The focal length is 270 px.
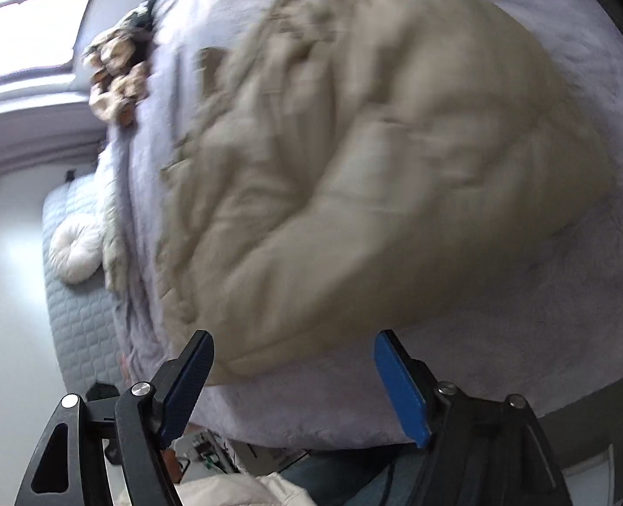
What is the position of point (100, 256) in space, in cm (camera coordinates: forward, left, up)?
(113.0, 113.4, -0.6)

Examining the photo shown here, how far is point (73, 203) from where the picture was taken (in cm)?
122.4

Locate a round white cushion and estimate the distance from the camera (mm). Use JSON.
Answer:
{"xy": [77, 251], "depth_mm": 1027}

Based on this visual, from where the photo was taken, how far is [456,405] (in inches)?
2.49

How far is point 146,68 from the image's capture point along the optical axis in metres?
0.596

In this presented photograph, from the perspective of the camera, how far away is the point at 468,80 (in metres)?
0.095

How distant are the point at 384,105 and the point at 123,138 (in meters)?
1.040

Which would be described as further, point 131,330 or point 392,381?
point 131,330

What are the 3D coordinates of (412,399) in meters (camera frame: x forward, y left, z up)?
(0.075, -0.034, -0.047)

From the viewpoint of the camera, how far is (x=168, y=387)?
7.2cm

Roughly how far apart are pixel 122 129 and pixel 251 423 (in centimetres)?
105.4

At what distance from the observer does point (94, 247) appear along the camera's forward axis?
1.089 meters

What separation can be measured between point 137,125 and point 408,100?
936 mm

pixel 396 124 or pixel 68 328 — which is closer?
pixel 396 124

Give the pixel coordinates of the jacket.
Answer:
[387,164]

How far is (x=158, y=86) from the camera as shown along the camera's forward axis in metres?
0.509

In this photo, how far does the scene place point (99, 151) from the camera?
5.416 ft

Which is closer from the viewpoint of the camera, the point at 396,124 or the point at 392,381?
the point at 392,381

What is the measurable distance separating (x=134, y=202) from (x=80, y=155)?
5.837ft
